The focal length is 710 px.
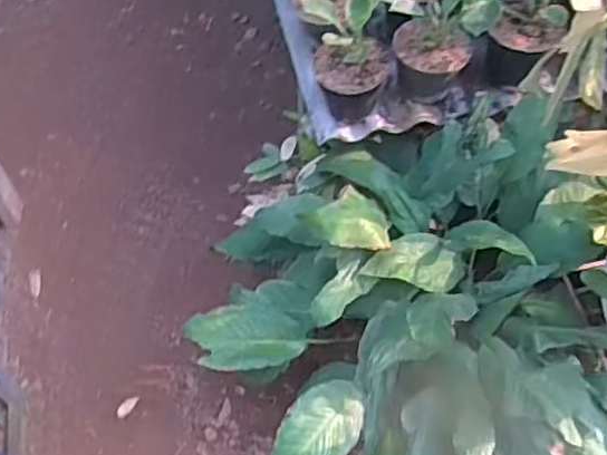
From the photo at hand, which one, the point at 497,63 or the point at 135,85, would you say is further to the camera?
the point at 135,85

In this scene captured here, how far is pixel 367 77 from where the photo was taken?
41.16 inches

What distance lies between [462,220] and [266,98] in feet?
2.572

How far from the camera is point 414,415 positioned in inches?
39.88

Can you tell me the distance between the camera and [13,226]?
1.624 metres

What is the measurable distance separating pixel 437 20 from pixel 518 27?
120 millimetres

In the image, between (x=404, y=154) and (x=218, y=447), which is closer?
(x=404, y=154)

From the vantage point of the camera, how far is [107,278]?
1590mm

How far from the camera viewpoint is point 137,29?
1927mm

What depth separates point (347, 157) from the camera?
3.896ft

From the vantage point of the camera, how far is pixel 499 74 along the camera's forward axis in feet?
3.759

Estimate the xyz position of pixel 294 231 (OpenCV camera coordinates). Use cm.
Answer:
(-1.4, 0.6, 106.2)

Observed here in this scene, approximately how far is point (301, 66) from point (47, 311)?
2.653 ft

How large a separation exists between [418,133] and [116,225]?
77.2 centimetres

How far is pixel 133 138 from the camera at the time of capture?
5.842 ft

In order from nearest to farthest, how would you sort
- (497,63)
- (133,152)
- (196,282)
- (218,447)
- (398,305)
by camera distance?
(398,305), (497,63), (218,447), (196,282), (133,152)

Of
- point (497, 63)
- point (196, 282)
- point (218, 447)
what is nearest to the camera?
point (497, 63)

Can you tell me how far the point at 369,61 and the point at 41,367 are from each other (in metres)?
0.953

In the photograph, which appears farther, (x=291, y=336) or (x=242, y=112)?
(x=242, y=112)

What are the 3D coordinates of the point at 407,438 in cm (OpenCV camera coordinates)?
(14.7, 29.7, 100.7)

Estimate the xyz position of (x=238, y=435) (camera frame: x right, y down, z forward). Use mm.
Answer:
(-129, 412, 1405)

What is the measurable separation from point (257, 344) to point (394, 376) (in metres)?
0.210

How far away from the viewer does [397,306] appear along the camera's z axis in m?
1.008
